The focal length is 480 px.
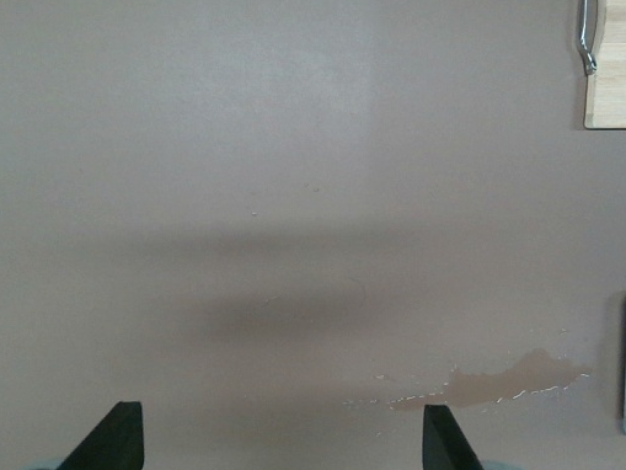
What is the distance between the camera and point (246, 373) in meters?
0.577

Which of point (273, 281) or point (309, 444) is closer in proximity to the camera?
point (273, 281)

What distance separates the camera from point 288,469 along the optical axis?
60.5cm

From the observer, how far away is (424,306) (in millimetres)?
576

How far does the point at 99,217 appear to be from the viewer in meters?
0.530

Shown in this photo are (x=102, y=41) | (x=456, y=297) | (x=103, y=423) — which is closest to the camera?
(x=103, y=423)

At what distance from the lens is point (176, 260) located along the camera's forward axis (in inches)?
21.47

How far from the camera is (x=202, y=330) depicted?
1.848 feet

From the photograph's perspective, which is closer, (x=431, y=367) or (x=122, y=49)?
(x=122, y=49)

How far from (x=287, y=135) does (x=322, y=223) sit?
106 millimetres

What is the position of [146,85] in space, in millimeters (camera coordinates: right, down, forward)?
(-177, -159, 507)

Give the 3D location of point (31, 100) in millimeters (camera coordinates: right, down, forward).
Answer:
(-298, -143, 502)

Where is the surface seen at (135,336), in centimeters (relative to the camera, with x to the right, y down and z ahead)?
(-20.8, 11.9, 55.9)

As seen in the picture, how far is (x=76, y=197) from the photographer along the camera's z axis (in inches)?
20.65

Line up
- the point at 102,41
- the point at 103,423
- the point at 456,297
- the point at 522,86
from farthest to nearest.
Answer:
the point at 456,297 > the point at 522,86 > the point at 102,41 > the point at 103,423

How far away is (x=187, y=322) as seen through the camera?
1.838 feet

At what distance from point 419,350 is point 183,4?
1.559 feet

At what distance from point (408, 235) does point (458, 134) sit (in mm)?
127

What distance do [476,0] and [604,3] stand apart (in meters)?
0.141

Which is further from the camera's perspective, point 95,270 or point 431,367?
point 431,367

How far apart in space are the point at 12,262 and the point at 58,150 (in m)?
0.138

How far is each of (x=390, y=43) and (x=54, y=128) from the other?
0.373m

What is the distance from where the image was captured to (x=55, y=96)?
50.3 centimetres
